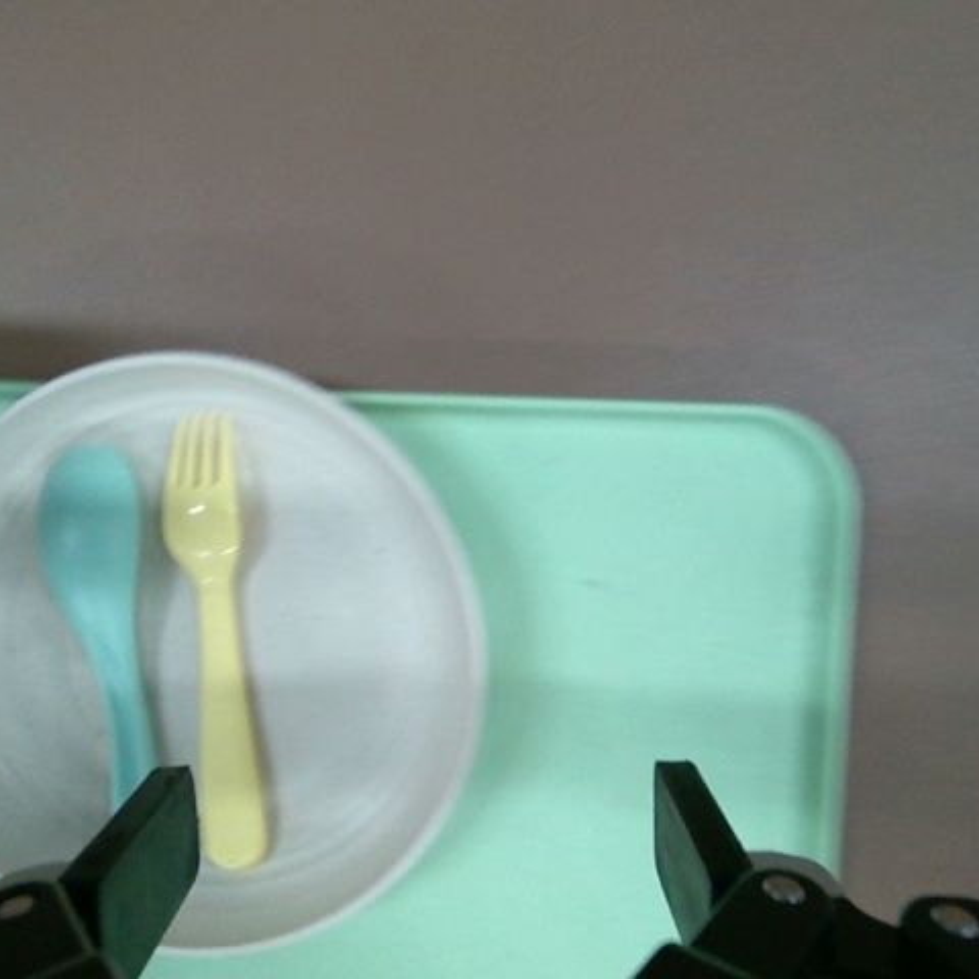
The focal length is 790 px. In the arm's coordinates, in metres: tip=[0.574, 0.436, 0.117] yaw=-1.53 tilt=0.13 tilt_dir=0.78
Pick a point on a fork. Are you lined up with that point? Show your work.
Fork: pixel (219, 637)
Where the gripper would land: (469, 666)
Offset right in the image ≈ -0.088 m
Offset up in the image ≈ 0.008 m
Image right, in the arm's axes = (cos(yaw), sin(yaw)) = (cos(-1.53), sin(-1.53)) = (0.041, -0.999)
Image up, in the arm's axes = (-sin(yaw), cos(yaw)) = (0.999, 0.041)
Move = offset right * image right + offset up * image up = -0.088 * (0.041, -0.999) + 0.008 * (0.999, 0.041) = (0.004, 0.088) m
Target = tip + move = (0.574, 0.436) + (0.004, 0.088) = (0.578, 0.524) m
Distance to move = sqrt(0.004^2 + 0.088^2) = 0.088 m
Lined up (within 0.02 m)? 0.088 >= 0.02, so no
